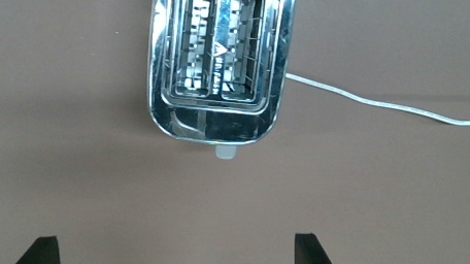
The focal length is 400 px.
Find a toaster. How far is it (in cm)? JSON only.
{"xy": [222, 60], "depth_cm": 44.0}
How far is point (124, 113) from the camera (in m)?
0.624
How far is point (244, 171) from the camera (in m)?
0.644
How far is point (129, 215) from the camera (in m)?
0.651
